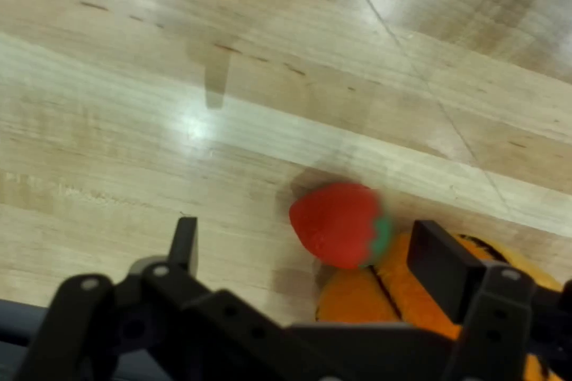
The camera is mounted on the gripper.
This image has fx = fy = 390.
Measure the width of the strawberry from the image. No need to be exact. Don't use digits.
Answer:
four centimetres
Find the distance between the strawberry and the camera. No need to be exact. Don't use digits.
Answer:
nineteen centimetres
